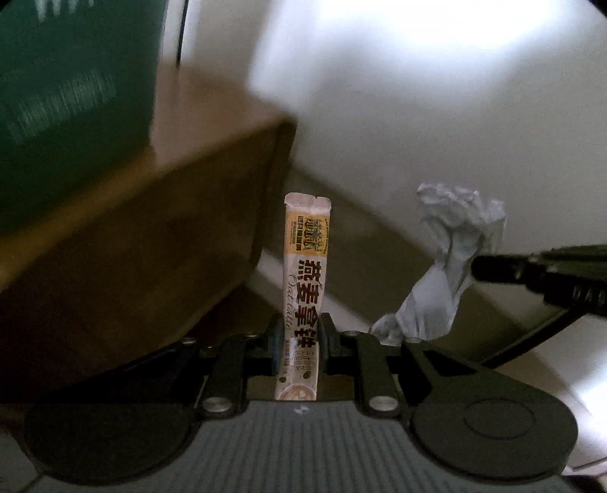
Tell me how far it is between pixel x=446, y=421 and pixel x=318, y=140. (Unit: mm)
~424 millimeters
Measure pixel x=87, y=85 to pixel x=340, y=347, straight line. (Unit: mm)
~207 millimeters
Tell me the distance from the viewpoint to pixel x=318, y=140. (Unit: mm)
~416 millimeters
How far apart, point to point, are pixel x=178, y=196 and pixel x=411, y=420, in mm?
~268 millimeters
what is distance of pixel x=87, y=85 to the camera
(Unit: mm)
~117 millimeters
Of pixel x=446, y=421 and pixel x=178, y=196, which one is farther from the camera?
pixel x=178, y=196
